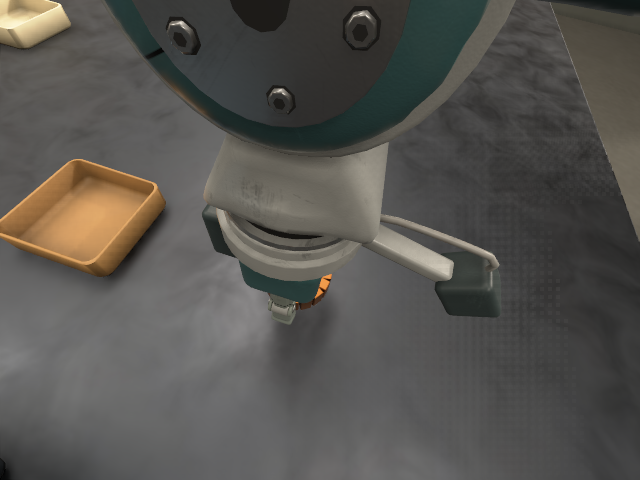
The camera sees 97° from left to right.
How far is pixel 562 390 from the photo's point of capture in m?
0.253

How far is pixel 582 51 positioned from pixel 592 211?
12.249 ft

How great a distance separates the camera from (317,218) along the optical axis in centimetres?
8.8

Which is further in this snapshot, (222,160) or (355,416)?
(355,416)

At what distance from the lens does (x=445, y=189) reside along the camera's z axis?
0.370 meters

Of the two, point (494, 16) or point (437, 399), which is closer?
point (494, 16)

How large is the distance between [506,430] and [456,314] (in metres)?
0.175

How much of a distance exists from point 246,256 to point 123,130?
367 mm

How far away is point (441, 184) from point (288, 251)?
1.077 feet

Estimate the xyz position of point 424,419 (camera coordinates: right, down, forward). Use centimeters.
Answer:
(8.5, 14.6, 23.0)

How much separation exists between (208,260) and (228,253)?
0.141 meters

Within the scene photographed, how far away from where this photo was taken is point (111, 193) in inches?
12.11

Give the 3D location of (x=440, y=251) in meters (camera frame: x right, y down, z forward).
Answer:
(0.135, 0.013, 0.318)

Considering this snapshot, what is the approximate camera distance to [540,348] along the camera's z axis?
271mm

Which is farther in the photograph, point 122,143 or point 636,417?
point 122,143

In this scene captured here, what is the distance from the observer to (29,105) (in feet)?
1.210

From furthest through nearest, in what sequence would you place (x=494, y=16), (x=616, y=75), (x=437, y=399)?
(x=616, y=75)
(x=437, y=399)
(x=494, y=16)

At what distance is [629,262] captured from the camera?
339mm

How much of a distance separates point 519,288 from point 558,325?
4.7cm

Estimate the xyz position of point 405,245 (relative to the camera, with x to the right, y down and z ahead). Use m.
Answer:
(0.039, 0.003, 0.129)

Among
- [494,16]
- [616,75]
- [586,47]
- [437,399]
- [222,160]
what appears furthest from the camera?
[586,47]

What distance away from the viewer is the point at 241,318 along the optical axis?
25.6 centimetres

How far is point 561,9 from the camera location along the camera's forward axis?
3221 millimetres
